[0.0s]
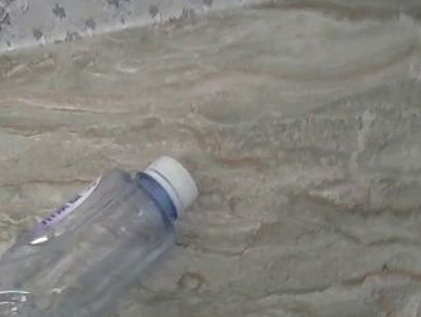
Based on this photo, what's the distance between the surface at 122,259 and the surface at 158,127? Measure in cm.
12.6 centimetres

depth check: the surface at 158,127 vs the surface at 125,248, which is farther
the surface at 158,127

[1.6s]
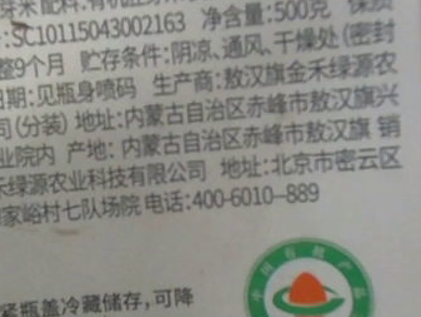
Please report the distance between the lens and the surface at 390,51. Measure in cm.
13.0 centimetres

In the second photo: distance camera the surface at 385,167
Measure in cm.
12.9 centimetres

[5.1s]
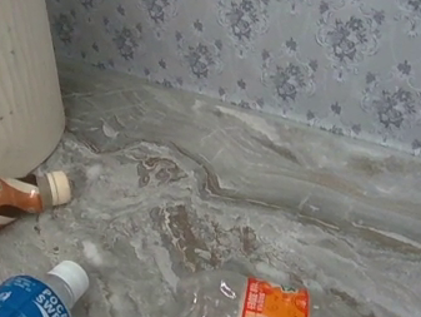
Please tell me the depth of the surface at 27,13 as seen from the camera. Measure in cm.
41.8 centimetres

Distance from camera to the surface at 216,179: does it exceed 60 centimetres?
nope

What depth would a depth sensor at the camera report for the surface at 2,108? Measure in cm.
42.7 centimetres

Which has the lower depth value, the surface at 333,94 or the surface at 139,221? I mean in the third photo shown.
the surface at 139,221

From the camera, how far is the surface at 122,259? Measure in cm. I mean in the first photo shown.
25.1 centimetres

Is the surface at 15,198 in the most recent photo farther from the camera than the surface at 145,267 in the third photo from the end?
yep

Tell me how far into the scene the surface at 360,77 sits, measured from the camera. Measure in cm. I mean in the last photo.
51.9 centimetres

